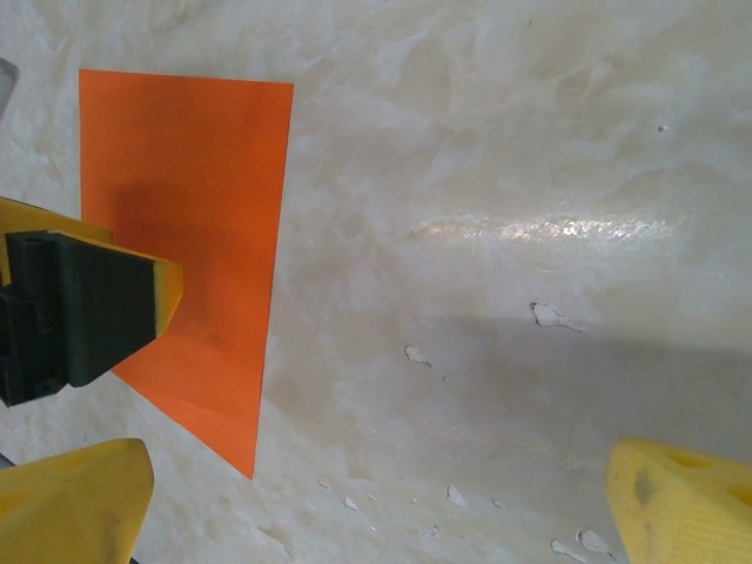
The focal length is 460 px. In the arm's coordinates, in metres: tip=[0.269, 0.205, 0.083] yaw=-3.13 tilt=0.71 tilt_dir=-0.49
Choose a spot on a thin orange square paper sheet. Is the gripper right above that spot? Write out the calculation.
Thin orange square paper sheet: pixel (183, 153)
Going straight down, the gripper lands at: (512, 369)
Gap right in the image: about -0.178 m
Gap up in the image: about 0.086 m
Image right, in the arm's axes = (cos(yaw), sin(yaw)) = (cos(-3.13), sin(-3.13)) = (-1.000, -0.012)
Image up, in the arm's axes = (-sin(yaw), cos(yaw)) = (0.012, -1.000)
Move = gap right * image right + gap up * image up = -0.178 * (-1.000, -0.012) + 0.086 * (0.012, -1.000) = (0.179, -0.084) m
New position = tip + move = (0.269, 0.205) + (0.179, -0.084) = (0.448, 0.121) m
Length of the move = sqrt(0.179^2 + (-0.084)^2) = 0.198 m
Lined up (within 0.02 m)? 0.198 >= 0.02, so no
